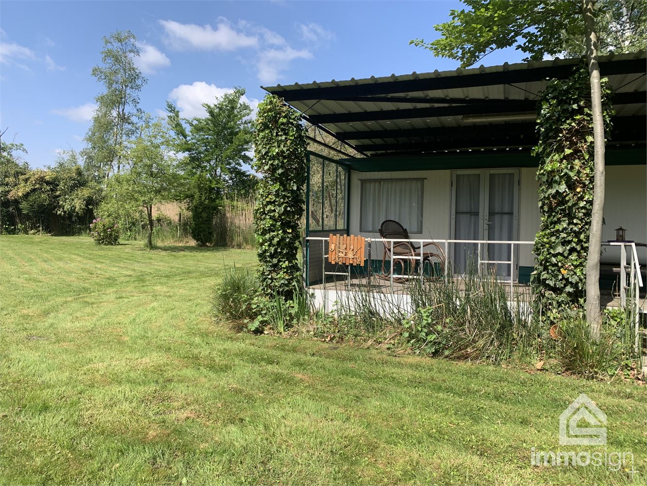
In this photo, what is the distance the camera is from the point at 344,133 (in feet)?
24.8

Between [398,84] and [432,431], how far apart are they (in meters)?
3.85

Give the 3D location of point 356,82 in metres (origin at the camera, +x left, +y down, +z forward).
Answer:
(-0.40, -1.98, 4.98)

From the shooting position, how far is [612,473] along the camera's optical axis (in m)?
2.13

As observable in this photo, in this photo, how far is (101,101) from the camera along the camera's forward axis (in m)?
23.9

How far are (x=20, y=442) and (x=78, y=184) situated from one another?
72.8ft

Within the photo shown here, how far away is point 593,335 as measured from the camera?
142 inches

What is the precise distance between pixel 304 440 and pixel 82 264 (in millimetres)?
10420

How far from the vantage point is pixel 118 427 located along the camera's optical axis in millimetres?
2596

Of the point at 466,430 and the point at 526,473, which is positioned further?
the point at 466,430

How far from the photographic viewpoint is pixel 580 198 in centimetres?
385

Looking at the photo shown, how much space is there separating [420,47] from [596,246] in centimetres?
532

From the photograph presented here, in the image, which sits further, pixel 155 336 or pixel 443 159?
pixel 443 159

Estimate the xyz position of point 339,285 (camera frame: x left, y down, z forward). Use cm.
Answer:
(-23, 61, 580)

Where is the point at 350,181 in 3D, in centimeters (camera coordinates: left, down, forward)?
(-56, -126, 822)

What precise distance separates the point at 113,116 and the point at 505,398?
27.3 meters

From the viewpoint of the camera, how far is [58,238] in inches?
742

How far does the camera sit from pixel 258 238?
523cm

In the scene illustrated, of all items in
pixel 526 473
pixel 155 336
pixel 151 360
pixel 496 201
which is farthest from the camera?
pixel 496 201

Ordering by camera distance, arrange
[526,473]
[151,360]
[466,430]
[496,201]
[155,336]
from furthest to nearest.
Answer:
[496,201] > [155,336] > [151,360] > [466,430] > [526,473]

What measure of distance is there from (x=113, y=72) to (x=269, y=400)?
1052 inches

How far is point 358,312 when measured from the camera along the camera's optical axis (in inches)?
185

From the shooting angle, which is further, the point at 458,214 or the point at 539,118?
the point at 458,214
